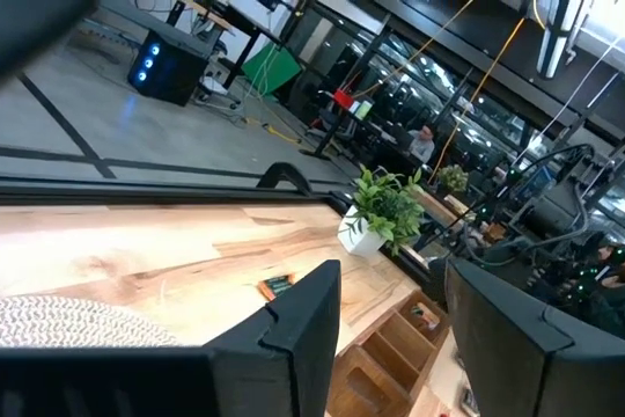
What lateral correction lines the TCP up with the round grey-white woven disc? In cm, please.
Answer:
21.6 centimetres left
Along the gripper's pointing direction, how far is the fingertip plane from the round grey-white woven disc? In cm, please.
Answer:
About 9.9 centimetres
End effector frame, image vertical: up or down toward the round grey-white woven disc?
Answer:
Down
